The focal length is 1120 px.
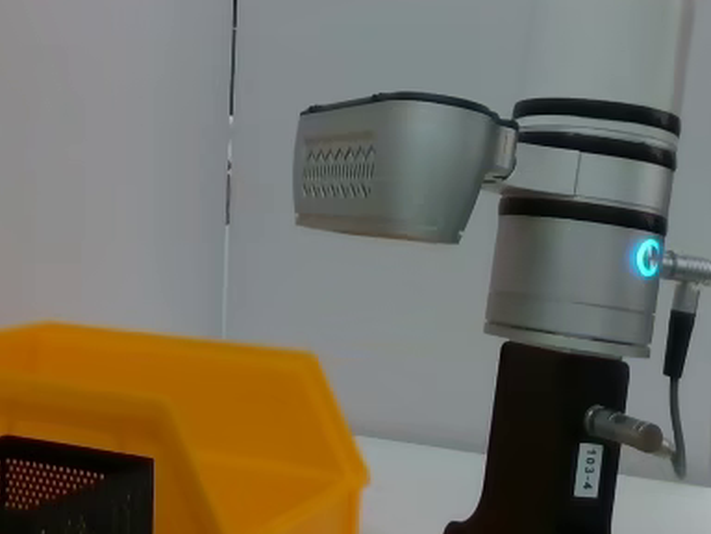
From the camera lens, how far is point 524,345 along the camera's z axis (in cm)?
39.6

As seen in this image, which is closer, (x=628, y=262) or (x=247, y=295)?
(x=628, y=262)

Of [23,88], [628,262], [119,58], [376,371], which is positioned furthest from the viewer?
[376,371]

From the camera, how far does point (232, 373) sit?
594 millimetres

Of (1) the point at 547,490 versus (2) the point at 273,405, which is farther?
(2) the point at 273,405

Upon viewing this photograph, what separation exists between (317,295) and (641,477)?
286 mm

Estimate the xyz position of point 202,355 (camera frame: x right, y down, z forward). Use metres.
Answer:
(-0.082, 0.047, 0.601)

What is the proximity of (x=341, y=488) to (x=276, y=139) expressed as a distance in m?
0.445

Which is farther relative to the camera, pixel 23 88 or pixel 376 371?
pixel 376 371

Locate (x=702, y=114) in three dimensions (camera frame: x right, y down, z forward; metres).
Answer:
(0.253, -0.112, 0.835)

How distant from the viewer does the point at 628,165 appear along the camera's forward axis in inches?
15.25

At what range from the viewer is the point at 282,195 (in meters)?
0.941

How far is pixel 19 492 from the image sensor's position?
437 millimetres

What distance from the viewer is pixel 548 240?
1.275 feet

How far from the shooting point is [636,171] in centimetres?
38.9

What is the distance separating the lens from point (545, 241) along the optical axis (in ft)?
1.276

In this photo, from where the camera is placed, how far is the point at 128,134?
32.12 inches

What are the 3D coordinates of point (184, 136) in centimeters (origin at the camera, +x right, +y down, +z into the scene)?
(-13.6, -10.4, 88.8)

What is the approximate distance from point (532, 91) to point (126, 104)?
474 mm

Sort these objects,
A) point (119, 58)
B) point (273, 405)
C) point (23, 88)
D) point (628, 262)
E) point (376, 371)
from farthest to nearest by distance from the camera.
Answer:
point (376, 371), point (119, 58), point (23, 88), point (273, 405), point (628, 262)

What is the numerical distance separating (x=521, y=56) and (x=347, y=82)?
0.467ft

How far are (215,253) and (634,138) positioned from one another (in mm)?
603

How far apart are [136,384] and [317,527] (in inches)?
5.73
